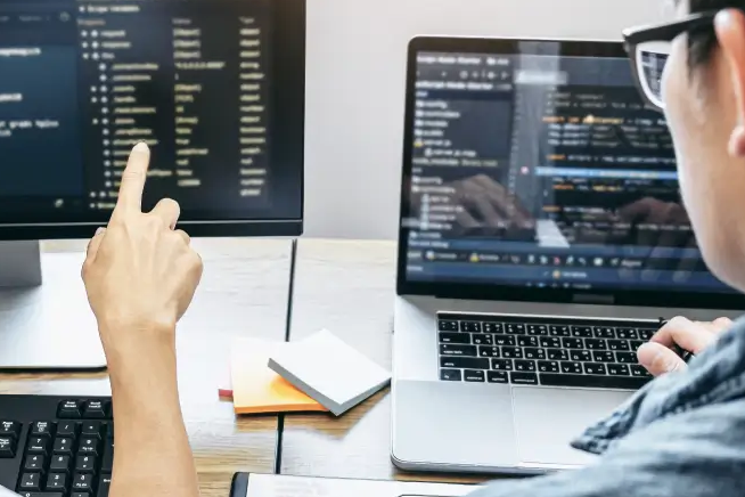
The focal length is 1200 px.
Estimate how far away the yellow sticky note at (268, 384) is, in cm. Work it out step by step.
Endpoints: (233, 410), (326, 410)
Real span ≈ 8.2 cm
Span in the image = 326 − 233 = 93 px
Distance from the camera = focal length × real span ÷ span in the image = 1200 × 8.2 ÷ 93 = 105.8 cm
